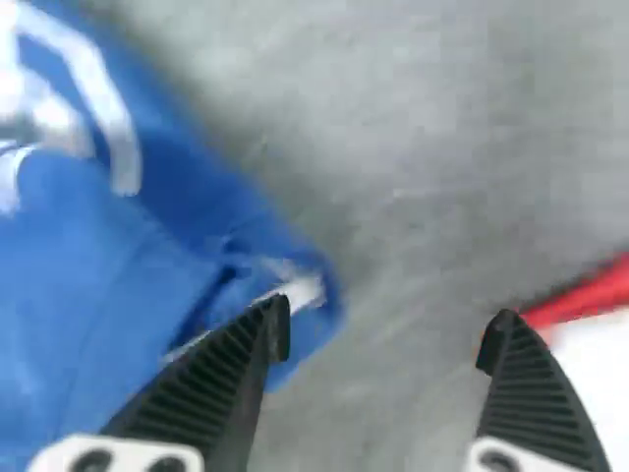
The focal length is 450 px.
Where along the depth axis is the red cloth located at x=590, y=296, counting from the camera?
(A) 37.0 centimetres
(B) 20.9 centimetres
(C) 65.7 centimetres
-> B
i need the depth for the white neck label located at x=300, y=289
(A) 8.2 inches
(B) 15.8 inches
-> A
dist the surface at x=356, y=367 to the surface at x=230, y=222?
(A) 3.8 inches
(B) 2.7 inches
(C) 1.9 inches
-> A
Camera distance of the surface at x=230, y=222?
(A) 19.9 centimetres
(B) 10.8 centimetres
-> A
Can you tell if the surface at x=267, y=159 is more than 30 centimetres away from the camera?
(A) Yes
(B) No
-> B
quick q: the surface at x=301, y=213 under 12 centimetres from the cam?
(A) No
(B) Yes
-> A
